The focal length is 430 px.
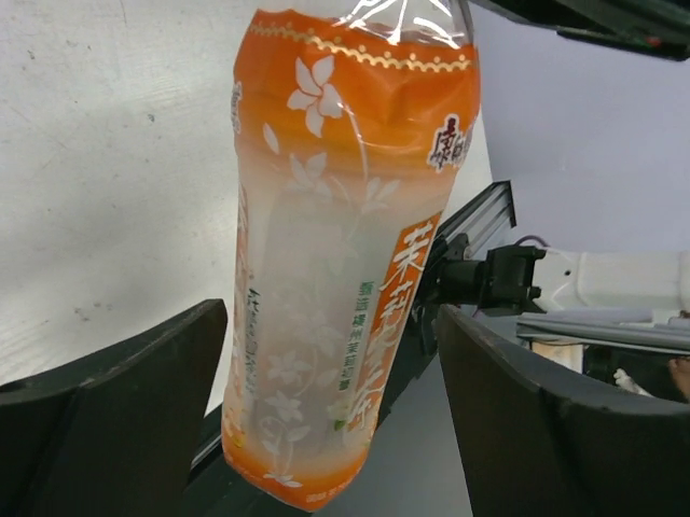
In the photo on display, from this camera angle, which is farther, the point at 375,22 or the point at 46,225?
the point at 46,225

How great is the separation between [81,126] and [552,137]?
2.288ft

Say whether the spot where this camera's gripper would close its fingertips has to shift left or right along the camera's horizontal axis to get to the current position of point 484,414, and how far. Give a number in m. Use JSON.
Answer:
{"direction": "right", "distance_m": 0.039}

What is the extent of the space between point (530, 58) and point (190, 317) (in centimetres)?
73.7

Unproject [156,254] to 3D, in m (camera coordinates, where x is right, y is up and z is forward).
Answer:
(-0.132, 0.006, 0.299)

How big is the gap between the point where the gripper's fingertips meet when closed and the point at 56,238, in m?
0.199

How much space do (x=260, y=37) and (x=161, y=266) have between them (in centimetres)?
24.2

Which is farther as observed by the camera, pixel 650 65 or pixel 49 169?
pixel 650 65

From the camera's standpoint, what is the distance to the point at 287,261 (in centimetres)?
11.4

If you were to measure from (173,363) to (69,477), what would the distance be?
1.54 inches

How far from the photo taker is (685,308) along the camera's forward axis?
1.315ft

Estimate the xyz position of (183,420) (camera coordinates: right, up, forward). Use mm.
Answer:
(-43, -43, 114)

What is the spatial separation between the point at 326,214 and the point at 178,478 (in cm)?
8.0

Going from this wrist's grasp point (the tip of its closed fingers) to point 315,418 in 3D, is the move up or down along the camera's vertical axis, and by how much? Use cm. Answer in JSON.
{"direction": "down", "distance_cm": 3.7}

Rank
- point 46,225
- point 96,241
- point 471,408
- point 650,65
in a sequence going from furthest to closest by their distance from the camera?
point 650,65 > point 96,241 > point 46,225 > point 471,408

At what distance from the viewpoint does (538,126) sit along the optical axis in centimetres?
71.4

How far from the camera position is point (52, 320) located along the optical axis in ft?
0.823

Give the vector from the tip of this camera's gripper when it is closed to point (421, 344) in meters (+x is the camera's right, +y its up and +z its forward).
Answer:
(0.110, -0.091, 0.421)

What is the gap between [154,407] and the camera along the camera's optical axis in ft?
0.315

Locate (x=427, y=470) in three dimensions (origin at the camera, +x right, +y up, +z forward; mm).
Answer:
(120, -294, 598)

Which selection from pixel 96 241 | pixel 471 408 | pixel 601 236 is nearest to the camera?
pixel 471 408

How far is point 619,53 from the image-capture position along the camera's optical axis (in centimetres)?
61.0

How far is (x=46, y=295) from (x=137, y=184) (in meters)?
0.090

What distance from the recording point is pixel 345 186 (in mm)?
100

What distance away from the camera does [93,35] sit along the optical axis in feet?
0.870

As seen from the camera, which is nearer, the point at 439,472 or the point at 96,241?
the point at 96,241

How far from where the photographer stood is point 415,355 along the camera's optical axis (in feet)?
1.849
